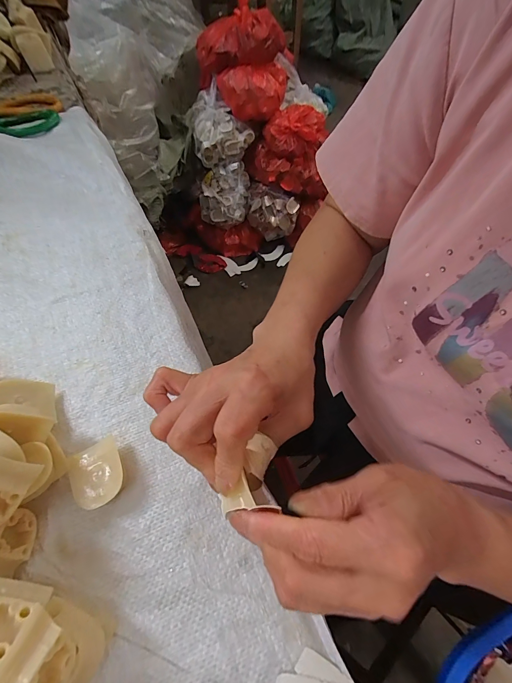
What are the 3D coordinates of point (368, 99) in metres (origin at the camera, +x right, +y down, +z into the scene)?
(0.090, -0.193, 0.259)

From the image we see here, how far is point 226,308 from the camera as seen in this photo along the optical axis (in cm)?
119.4

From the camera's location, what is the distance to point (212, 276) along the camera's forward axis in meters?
1.249

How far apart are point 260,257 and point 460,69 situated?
1.137 metres

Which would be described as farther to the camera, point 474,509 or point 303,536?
point 474,509

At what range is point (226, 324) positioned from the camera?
1.161 m

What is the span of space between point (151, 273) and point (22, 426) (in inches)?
7.33

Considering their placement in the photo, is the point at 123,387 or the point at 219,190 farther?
the point at 219,190

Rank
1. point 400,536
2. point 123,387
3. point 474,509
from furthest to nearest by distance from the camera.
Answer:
point 123,387 → point 474,509 → point 400,536

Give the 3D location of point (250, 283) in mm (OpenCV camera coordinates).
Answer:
(-22, -223, 1250)

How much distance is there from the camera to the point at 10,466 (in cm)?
20.4

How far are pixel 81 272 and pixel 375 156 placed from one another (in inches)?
12.03

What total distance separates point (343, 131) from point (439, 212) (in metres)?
0.129

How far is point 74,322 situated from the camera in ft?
1.059

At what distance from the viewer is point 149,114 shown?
0.996 metres

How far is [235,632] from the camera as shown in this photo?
212 millimetres

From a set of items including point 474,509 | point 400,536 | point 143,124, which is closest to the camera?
point 400,536

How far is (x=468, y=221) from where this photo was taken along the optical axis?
0.646 feet

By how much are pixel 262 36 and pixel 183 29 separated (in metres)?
0.293

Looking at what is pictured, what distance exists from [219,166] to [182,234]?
0.285 metres

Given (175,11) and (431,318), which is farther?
(175,11)

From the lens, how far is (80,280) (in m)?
0.344

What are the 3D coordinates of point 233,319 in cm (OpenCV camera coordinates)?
(-8.3, -8.1, 117.6)
